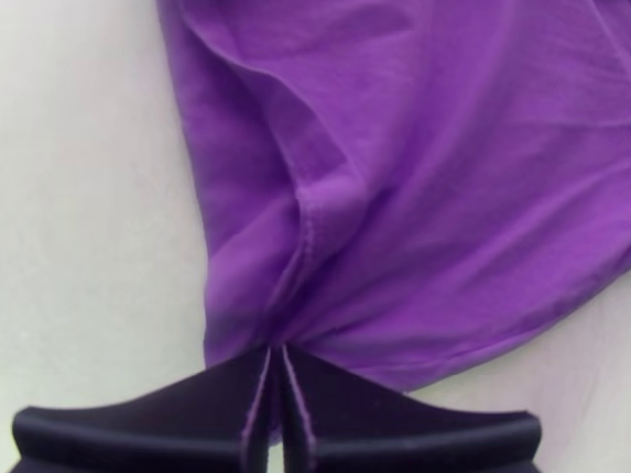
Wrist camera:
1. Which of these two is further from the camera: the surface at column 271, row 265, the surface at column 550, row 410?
surface at column 550, row 410
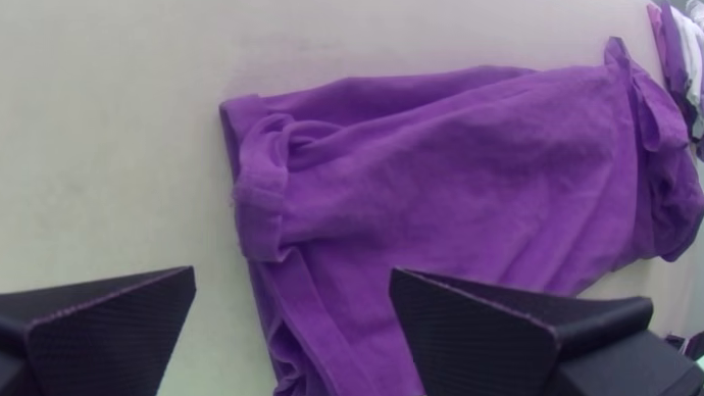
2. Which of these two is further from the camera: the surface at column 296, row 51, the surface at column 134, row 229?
surface at column 296, row 51
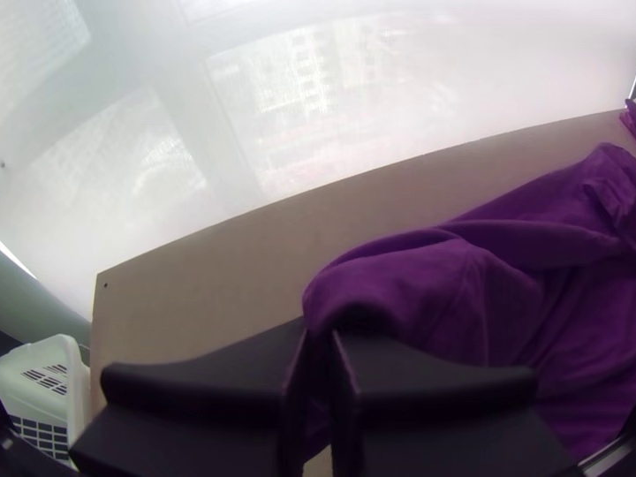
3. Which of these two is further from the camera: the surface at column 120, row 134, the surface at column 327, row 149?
surface at column 327, row 149
